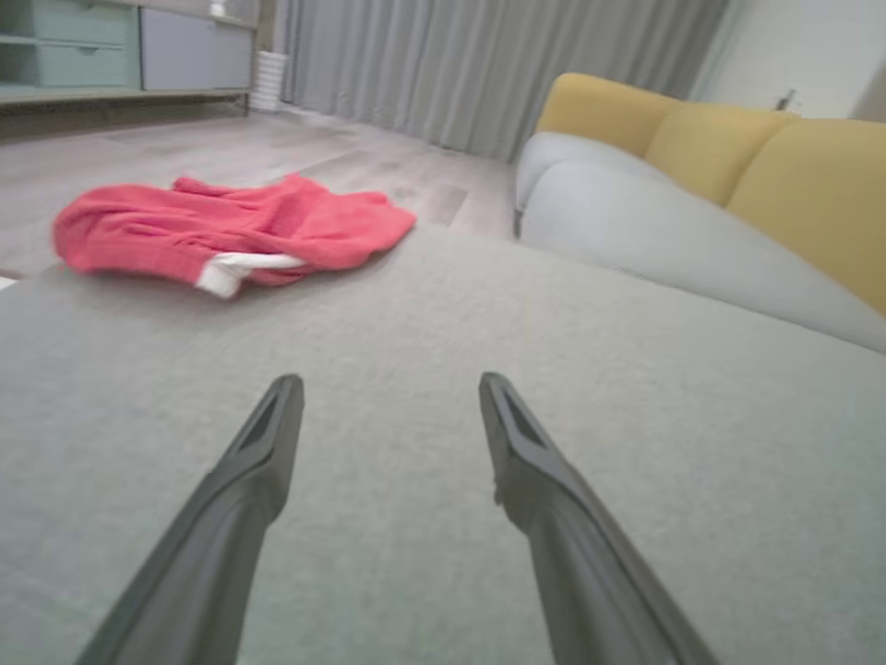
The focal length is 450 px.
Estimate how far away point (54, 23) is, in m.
1.474
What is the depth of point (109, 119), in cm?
205.7
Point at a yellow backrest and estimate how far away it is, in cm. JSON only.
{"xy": [859, 213], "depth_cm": 90.7}
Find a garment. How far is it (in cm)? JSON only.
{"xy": [223, 232], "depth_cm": 25.8}
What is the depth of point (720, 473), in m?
0.222
